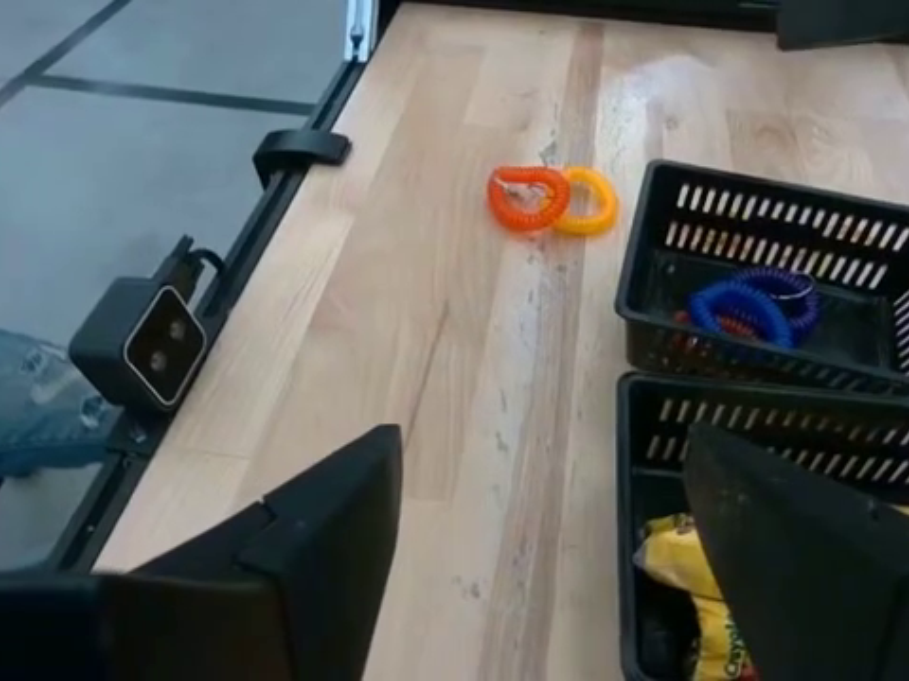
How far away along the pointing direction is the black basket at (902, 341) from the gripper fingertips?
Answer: 19 cm
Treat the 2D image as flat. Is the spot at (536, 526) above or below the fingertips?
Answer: below
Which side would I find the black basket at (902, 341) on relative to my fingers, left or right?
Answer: right
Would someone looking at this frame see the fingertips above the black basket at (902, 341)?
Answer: no
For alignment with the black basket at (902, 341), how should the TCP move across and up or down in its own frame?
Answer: right by 20 cm; down by 5 cm
